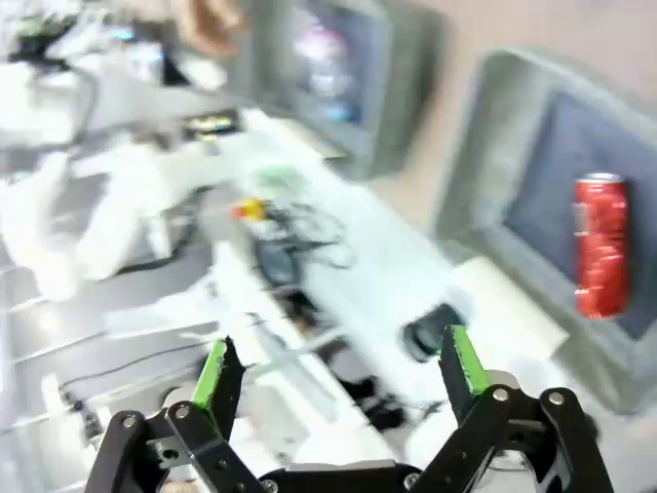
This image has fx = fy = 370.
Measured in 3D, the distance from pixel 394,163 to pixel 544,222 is 20 cm.
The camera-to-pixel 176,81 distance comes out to 157 cm.
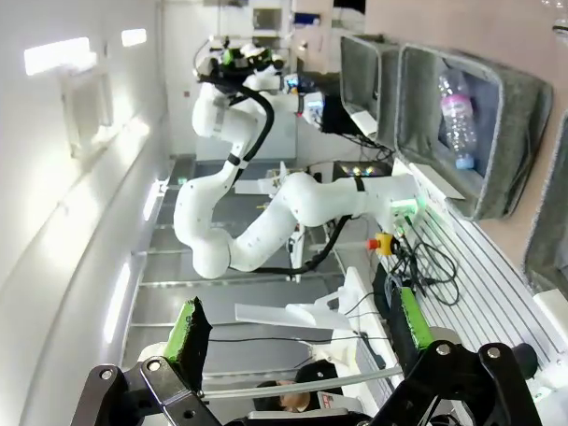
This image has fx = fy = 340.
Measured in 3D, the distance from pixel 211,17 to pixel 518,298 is 531 cm.
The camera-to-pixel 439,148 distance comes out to 62 cm.
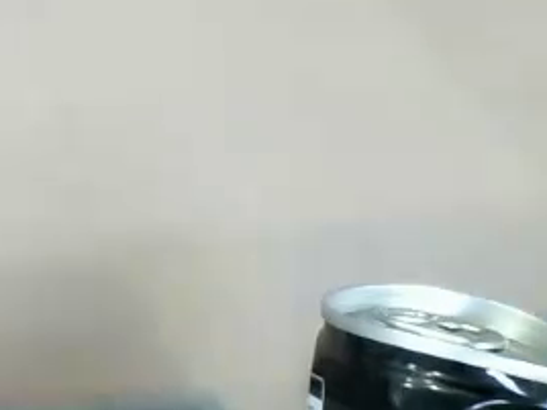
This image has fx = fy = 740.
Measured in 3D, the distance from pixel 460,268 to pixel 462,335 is 32 cm.
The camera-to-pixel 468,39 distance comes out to 45 cm.
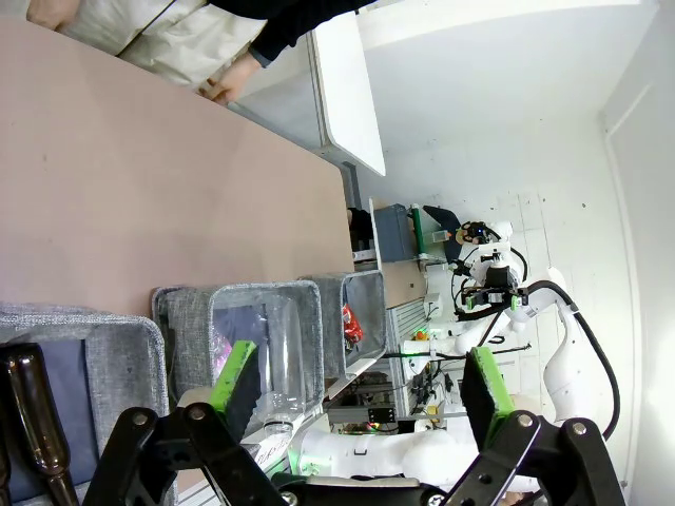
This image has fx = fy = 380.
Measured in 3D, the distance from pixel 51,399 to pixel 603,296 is 348 cm.
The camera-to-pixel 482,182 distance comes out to 317 cm.
